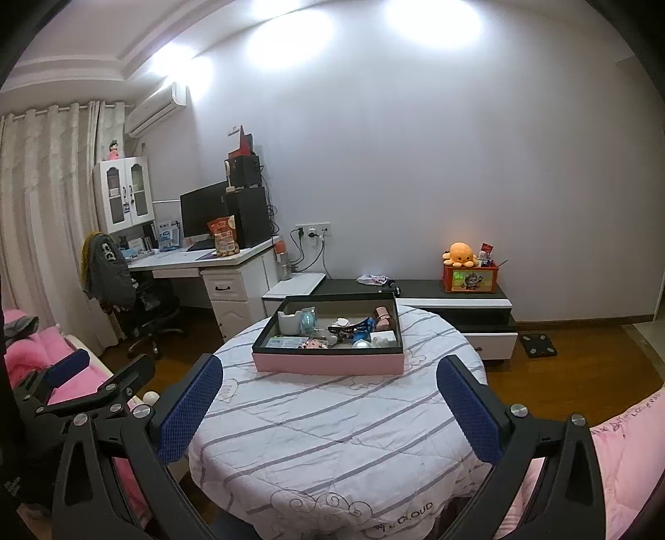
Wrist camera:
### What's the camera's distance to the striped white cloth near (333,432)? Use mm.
Roughly 324 mm from the viewpoint.

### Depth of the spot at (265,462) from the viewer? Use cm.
It's 28 cm away.

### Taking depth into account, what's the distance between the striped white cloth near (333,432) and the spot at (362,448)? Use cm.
Straight line: 5 cm.

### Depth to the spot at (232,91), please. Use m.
1.45 m, roughly.

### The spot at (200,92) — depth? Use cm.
Its depth is about 151 cm.

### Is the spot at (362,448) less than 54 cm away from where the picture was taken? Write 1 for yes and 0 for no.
1

